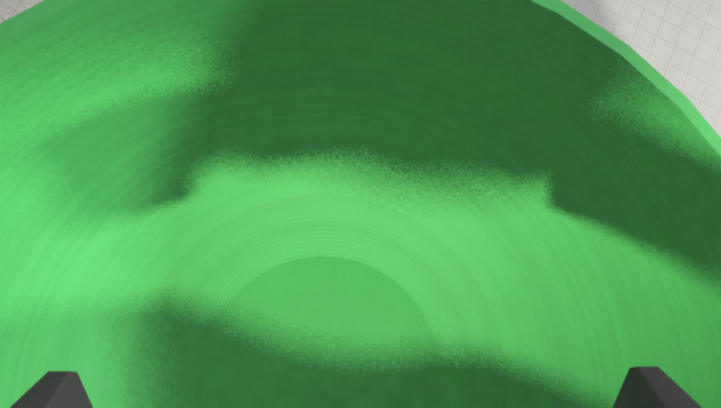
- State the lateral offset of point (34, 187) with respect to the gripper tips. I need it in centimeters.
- left: 7.0 cm
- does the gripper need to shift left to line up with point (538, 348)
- no
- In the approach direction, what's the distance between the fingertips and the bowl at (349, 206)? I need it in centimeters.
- about 7.6 cm
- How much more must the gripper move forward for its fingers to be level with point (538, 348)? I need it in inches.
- about 1.7 in
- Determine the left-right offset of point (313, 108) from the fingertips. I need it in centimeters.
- left: 1.1 cm
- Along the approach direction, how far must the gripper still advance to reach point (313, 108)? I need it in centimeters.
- about 7.3 cm
